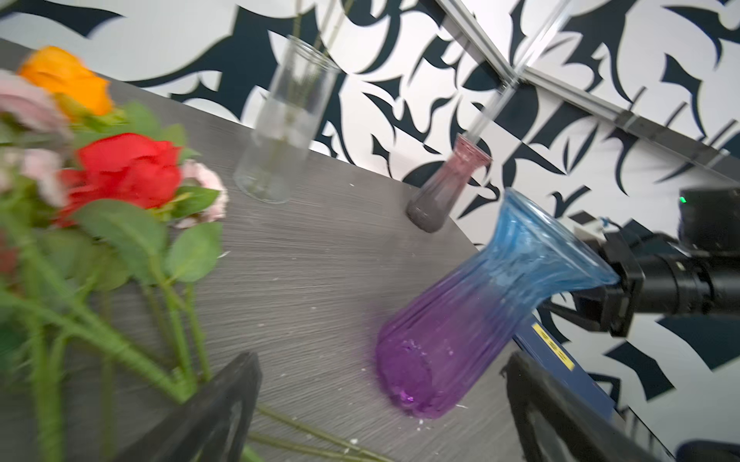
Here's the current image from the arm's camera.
(1) To avoid crossing, the arm entering from the image's right edge should take which object, the red rose @ (x=129, y=164) or the vase @ (x=443, y=339)?
Solution: the vase
(2) If the red rose @ (x=129, y=164) were nudged toward the picture's centre line, which way would it travel, right or left?
Solution: right
